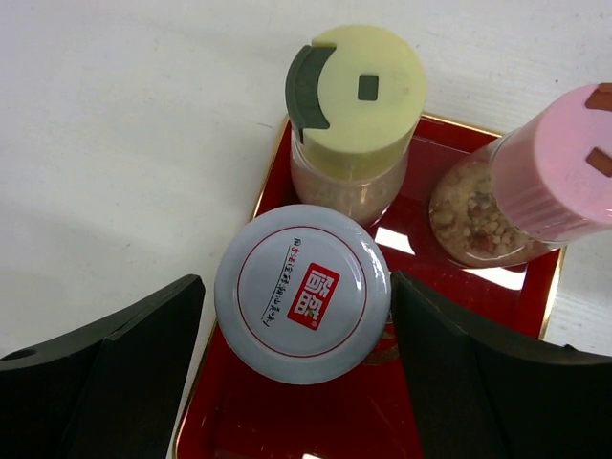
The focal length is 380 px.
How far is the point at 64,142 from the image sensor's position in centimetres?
25.0

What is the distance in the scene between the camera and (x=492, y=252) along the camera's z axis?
0.182m

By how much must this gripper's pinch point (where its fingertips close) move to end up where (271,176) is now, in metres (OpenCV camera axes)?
(-0.016, -0.052, 0.072)

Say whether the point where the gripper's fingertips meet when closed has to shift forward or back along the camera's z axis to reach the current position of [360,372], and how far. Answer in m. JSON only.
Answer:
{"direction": "forward", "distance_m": 0.065}

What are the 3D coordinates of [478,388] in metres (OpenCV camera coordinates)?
(0.033, 0.030, 0.071)

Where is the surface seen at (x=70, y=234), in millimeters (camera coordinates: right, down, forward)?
(-153, 1, 240)

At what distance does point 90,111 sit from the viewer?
0.252 metres

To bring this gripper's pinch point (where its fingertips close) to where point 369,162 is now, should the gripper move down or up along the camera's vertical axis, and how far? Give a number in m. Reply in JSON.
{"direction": "up", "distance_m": 0.044}

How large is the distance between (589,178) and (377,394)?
0.153 meters

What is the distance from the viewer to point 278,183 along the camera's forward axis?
22.5 cm

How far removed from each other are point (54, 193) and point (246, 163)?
130mm

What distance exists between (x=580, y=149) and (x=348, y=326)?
0.092 m

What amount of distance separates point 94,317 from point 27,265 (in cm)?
5.8

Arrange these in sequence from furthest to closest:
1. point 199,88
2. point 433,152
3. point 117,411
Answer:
point 199,88 > point 433,152 > point 117,411

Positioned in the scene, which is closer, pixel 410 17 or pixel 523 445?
pixel 523 445

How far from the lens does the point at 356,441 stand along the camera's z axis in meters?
0.208

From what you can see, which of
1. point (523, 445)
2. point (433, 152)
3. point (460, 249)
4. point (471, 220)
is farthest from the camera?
point (433, 152)

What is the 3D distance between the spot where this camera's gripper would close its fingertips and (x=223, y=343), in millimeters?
93

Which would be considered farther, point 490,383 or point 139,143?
point 139,143

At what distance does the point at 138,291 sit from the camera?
0.761 feet

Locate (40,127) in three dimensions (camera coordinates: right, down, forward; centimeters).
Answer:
(-18.2, -7.2, 25.3)

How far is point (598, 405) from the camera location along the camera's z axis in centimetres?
4.6

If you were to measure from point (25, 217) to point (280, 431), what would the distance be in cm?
21.3

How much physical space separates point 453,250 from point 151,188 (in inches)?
7.40

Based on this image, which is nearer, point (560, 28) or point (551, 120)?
point (551, 120)

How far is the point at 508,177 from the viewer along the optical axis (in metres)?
0.134

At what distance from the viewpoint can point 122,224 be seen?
0.784ft
